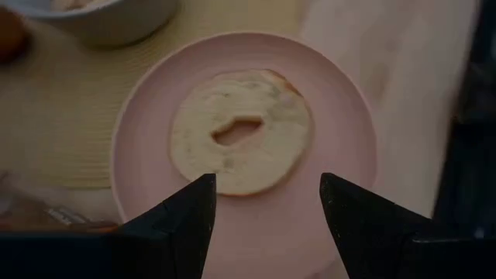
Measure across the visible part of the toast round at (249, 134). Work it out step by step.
Physical span ≈ 10.1 cm
Edge pixels: (183, 101), (298, 159)
Apparent span = √((298 - 183)² + (159 - 101)²) = 129 px
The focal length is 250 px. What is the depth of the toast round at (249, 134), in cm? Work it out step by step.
Depth = focal length · physical span / apparent span = 250 · 10.1 / 129 = 19.6 cm
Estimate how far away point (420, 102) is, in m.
0.219
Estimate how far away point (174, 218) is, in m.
0.065
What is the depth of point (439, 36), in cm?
24.1
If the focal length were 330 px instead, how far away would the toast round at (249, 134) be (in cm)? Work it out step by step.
Depth = focal length · physical span / apparent span = 330 · 10.1 / 129 = 25.8 cm
